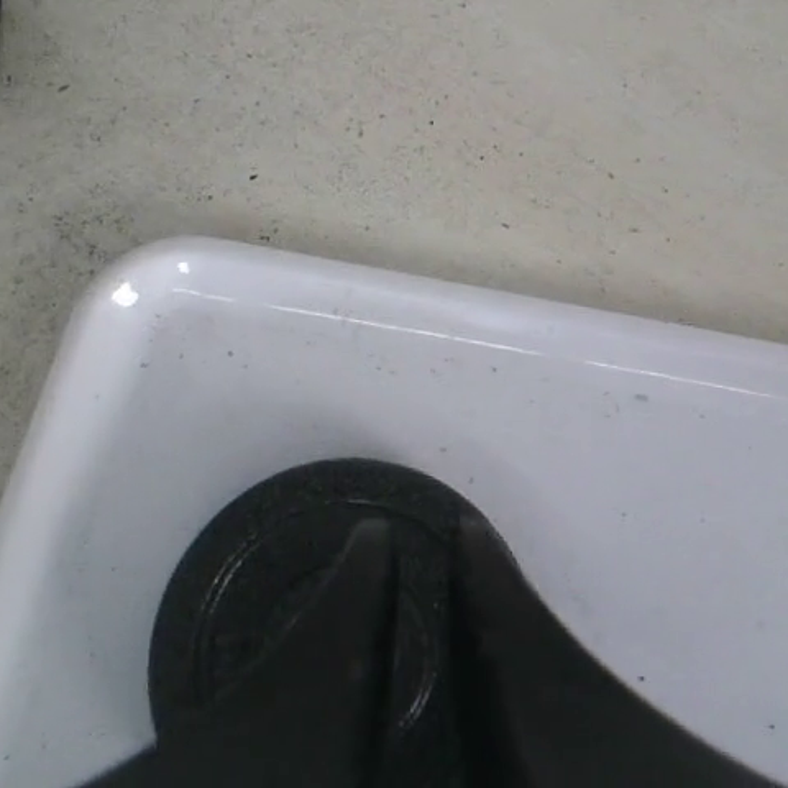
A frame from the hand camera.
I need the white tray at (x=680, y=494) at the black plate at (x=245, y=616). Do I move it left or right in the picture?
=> left
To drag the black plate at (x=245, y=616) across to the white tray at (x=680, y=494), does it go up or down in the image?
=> up
